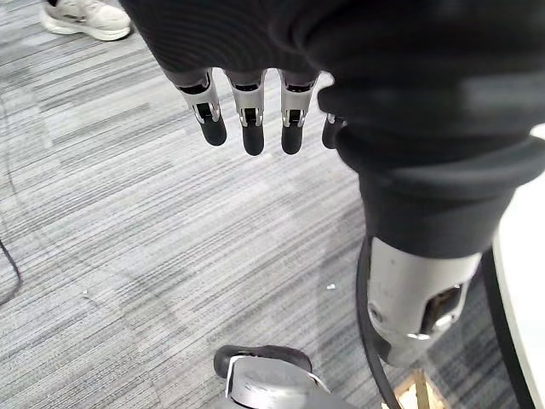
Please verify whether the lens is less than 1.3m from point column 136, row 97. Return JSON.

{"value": true}

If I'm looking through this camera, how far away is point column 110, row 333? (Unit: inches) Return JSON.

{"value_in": 20.3}

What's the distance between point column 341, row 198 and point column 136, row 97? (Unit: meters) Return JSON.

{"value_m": 0.614}

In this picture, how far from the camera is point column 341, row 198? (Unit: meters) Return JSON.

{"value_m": 0.650}

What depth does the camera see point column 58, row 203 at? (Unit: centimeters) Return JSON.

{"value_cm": 60.0}

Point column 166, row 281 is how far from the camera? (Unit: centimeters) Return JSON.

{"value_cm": 55.4}

